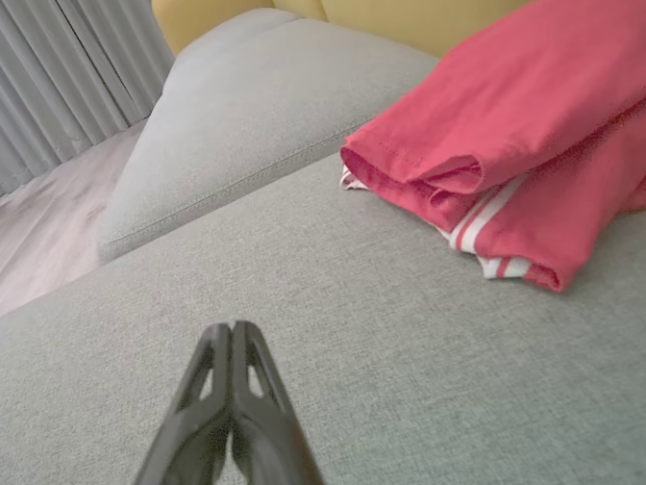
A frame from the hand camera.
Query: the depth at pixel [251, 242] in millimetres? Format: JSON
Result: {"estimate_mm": 330}
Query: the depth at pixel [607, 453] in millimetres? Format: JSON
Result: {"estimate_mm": 154}
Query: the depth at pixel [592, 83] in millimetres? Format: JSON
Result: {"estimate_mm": 229}
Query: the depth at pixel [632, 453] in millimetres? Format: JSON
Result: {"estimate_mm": 152}
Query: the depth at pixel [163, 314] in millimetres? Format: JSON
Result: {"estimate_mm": 288}
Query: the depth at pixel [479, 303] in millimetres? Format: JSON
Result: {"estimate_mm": 217}
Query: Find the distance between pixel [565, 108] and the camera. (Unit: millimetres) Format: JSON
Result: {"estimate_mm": 222}
